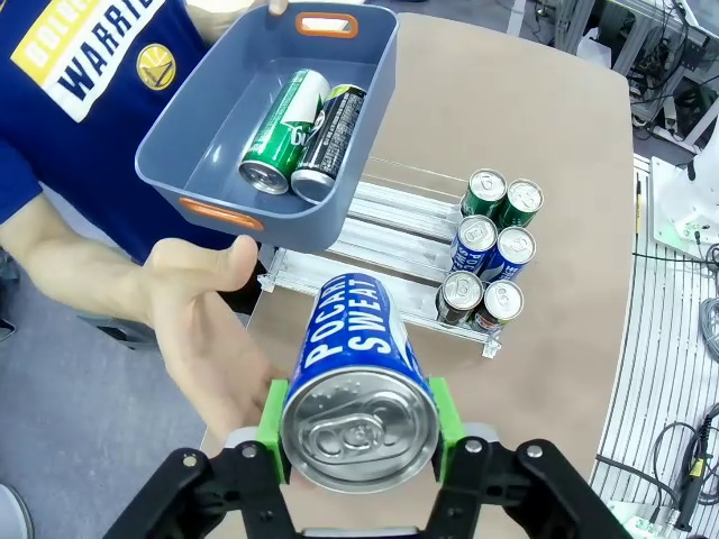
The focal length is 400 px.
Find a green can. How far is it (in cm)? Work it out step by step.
Position in the image: (483, 199)
Edge pixels: (467, 189), (503, 201)
Apparent size = sqrt((503 - 467)**2 + (201 - 189)**2) = 38 px
Real size ~ 5.0 cm
Distance = focal length * real size / apparent size = 400 * 5.0 / 38 = 52.6 cm
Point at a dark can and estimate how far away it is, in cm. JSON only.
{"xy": [322, 156], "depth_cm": 36.2}
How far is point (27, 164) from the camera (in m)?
0.343
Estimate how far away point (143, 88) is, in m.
0.427
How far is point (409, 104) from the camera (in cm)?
75.3
